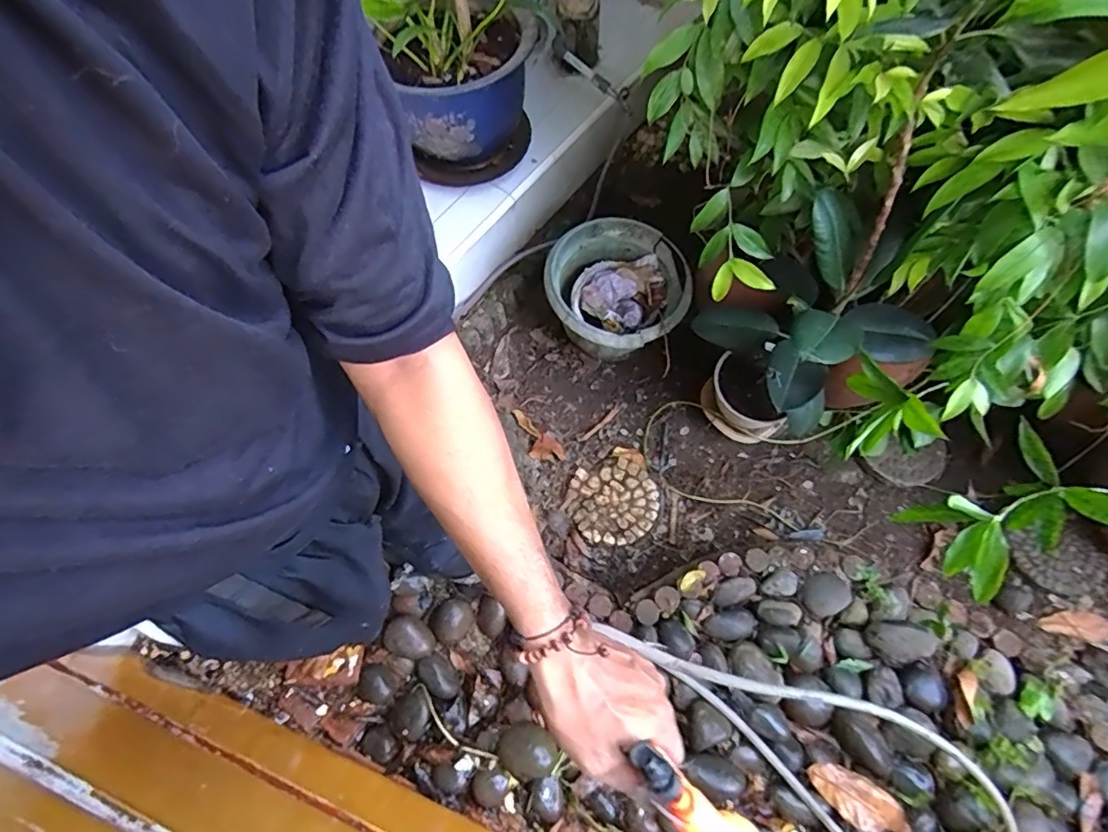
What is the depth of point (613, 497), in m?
1.46
